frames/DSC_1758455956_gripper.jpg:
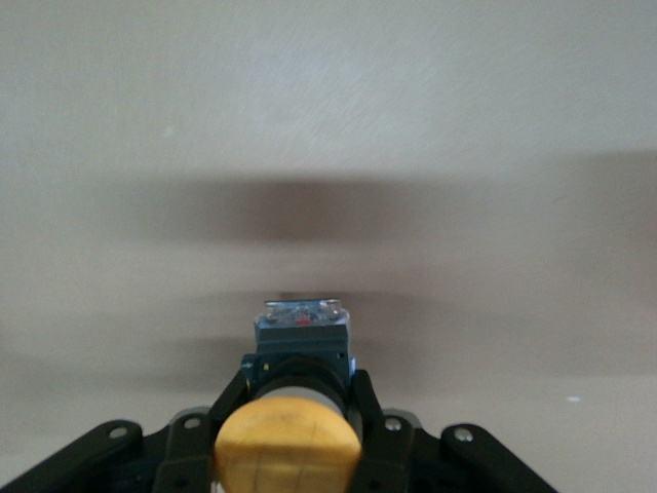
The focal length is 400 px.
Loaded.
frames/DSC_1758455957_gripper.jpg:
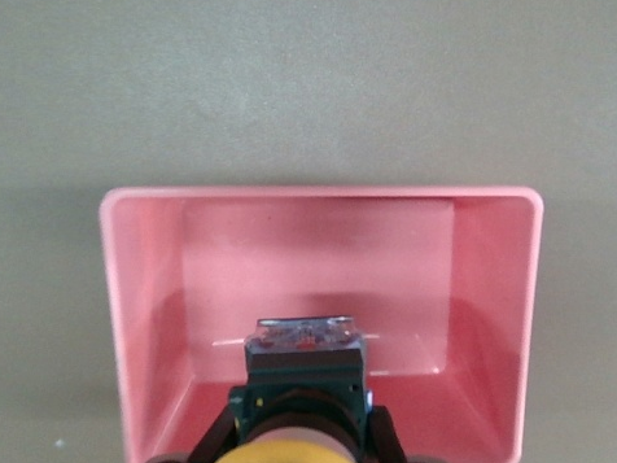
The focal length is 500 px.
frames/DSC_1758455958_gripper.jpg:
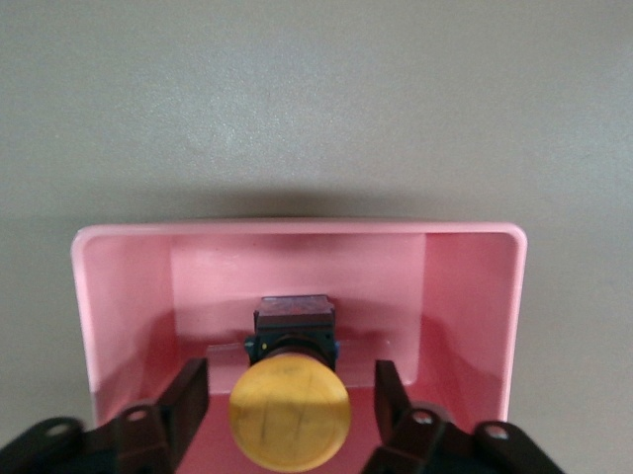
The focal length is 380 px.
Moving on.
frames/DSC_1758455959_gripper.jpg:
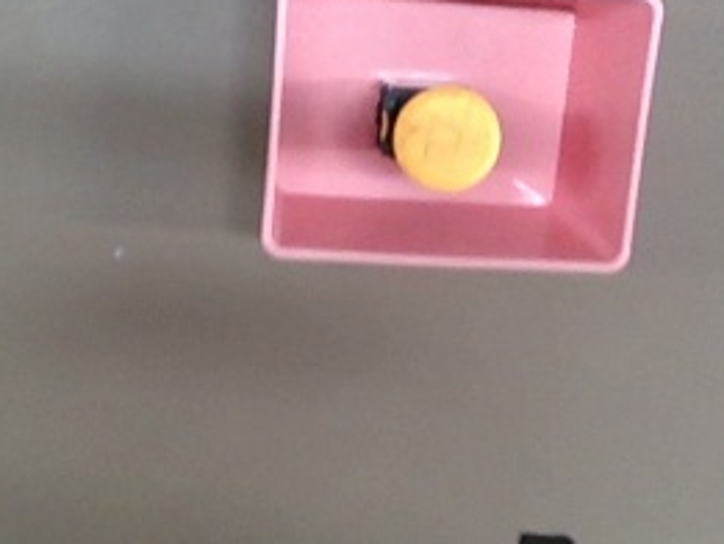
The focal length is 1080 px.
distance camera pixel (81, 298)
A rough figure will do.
19 in
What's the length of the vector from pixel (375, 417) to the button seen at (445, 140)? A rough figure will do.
7 in
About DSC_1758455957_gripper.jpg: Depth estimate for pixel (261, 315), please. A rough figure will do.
10 in
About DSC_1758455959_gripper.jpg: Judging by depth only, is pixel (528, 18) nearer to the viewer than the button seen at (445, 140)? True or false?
false
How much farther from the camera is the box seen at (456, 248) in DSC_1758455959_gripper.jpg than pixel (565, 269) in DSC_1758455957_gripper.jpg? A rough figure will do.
8 in
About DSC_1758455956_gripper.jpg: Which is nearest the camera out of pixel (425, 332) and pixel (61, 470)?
pixel (61, 470)
